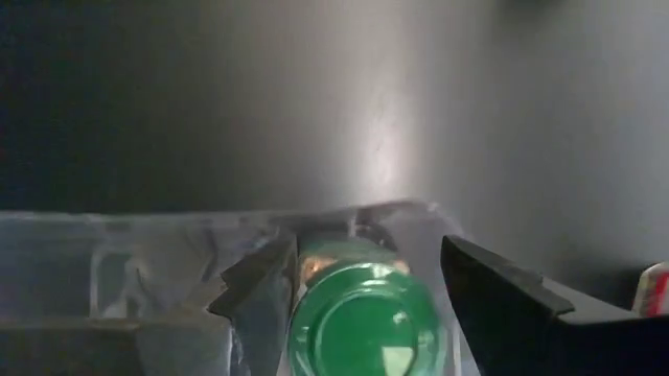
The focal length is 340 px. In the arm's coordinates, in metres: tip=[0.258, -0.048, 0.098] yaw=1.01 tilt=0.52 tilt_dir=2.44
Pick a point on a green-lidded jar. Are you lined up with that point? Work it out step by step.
Green-lidded jar: at (361, 323)
Going straight down, the gripper lands at: (372, 248)
Error right in the image ≈ -0.006 m
Error up in the image ≈ -0.020 m
Image right, in the arm's axes = (cos(yaw), sin(yaw)) = (cos(1.01), sin(1.01)) = (0.532, 0.847)
Image up, in the arm's axes = (-sin(yaw), cos(yaw)) = (-0.847, 0.532)
Move = error right · image right + error up · image up = -0.006 · (0.532, 0.847) + (-0.020) · (-0.847, 0.532) = (0.014, -0.016) m
Goal = tip + move = (0.258, -0.048) + (0.014, -0.016) = (0.272, -0.064) m
Distance to move = √(0.014² + (-0.016)²) = 0.021 m
Lined up (within 0.02 m)? 0.021 ≥ 0.02, so no
